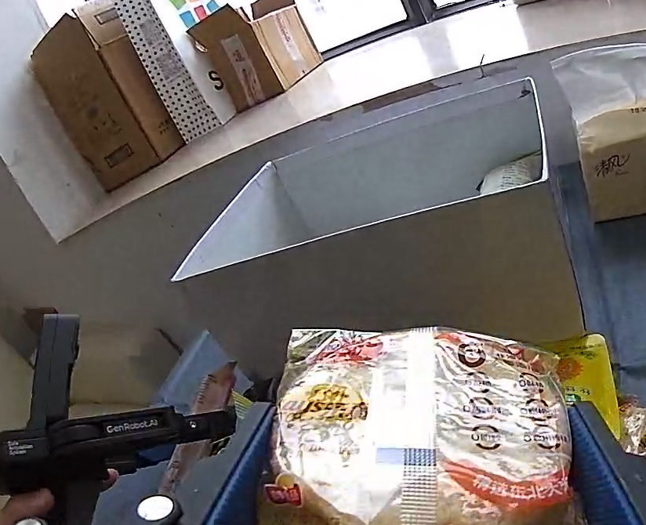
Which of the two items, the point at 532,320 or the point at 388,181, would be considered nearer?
the point at 532,320

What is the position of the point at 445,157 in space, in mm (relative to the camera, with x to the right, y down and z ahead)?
(115, -102, 445)

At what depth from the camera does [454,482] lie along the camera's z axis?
0.280ft

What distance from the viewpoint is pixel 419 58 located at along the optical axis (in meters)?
0.611

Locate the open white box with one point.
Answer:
(397, 214)

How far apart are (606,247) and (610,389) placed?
0.156m

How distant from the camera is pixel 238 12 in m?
0.813

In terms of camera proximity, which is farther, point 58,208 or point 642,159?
point 58,208

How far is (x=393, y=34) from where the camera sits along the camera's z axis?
96.7 centimetres

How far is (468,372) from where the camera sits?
109 millimetres

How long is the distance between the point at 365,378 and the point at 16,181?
41.00 inches

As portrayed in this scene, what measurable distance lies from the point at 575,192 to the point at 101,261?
0.853 metres

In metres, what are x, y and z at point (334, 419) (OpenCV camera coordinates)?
(0.002, 0.035, 0.105)

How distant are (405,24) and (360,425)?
1.035 m

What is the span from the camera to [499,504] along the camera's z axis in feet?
0.264

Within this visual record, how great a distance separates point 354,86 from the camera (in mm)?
623

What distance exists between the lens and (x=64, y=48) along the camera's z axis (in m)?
0.842
